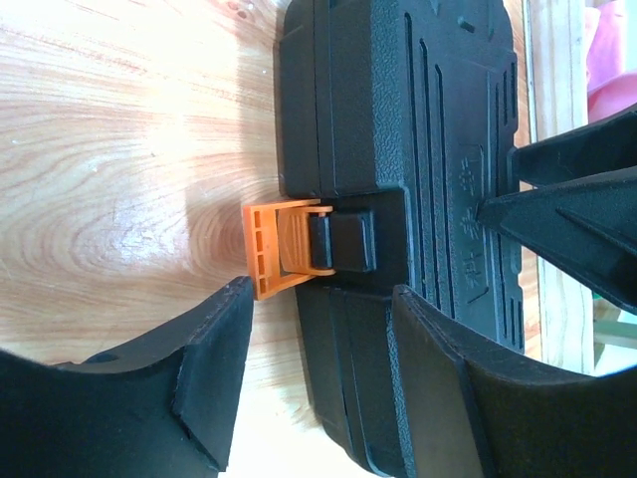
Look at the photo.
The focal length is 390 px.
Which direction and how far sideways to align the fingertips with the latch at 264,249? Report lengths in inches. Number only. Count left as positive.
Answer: 0.9
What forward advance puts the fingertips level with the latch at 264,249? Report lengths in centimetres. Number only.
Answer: 1.2
